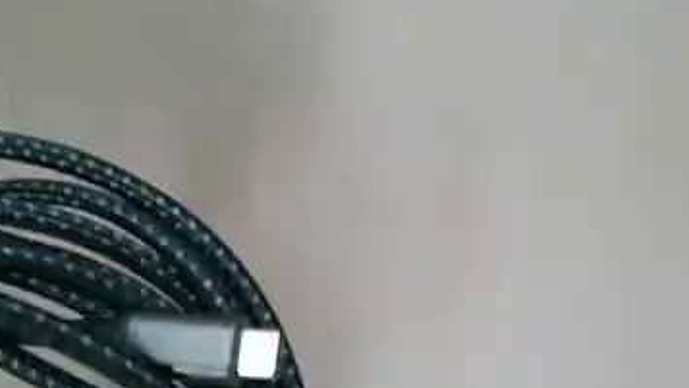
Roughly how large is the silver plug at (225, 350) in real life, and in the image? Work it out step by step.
Physical size ≈ 2.6 cm
Edge pixels: (132, 344), (279, 354)
Apparent size = √((279 − 132)² + (354 − 344)²) = 147 px
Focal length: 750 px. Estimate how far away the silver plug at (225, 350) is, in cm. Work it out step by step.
Distance from the camera = focal length × physical size / apparent size = 750 × 2.6 / 147 = 13.3 cm
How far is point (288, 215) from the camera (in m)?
0.322
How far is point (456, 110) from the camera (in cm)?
31.3
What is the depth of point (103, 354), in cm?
13.0
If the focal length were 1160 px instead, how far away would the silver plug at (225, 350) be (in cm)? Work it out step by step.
Distance from the camera = focal length × physical size / apparent size = 1160 × 2.6 / 147 = 20.5 cm
